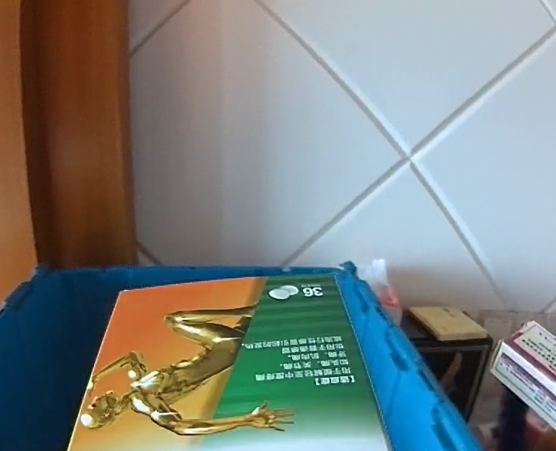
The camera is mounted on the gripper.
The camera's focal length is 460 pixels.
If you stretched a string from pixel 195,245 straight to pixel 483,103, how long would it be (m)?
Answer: 0.52 meters.
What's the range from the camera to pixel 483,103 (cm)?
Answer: 69 centimeters.
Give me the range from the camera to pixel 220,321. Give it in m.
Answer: 0.16 meters.
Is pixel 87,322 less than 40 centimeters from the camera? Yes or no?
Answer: No.
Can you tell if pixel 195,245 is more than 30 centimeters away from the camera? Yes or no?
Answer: Yes.
